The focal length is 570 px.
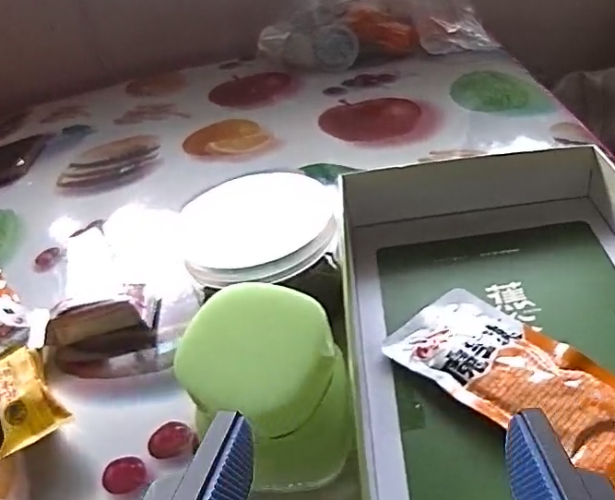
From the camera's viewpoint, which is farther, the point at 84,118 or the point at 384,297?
the point at 84,118

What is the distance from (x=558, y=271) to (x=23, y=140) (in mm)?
516

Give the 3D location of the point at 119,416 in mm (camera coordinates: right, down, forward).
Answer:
(-88, 75, 244)

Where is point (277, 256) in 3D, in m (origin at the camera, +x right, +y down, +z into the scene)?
(-0.011, 0.003, 0.218)

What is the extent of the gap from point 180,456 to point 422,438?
10.0 cm

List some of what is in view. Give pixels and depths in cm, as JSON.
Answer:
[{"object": "green box", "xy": [609, 192], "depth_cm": 27.7}]

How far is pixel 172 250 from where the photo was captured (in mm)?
341

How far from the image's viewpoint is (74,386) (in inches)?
10.32

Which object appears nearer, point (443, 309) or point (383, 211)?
point (443, 309)

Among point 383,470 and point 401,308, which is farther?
point 401,308

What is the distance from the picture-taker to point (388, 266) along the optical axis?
29.0 centimetres

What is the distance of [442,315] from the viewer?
25.0 cm

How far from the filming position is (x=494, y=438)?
199 mm

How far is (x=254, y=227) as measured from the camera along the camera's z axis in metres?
0.235

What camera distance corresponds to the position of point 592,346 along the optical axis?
0.222 metres

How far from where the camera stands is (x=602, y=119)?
59.7 centimetres

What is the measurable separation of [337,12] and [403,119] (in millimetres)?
168

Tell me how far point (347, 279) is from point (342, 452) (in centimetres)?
7.5
